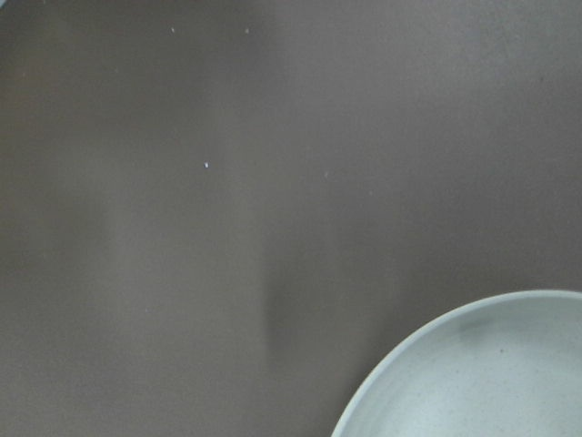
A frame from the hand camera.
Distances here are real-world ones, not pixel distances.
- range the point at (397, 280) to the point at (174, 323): 11 cm
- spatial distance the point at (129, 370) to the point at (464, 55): 23 cm
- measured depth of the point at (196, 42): 23 cm
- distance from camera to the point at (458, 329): 19 cm
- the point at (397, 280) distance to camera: 20 cm
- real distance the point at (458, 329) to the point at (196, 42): 19 cm
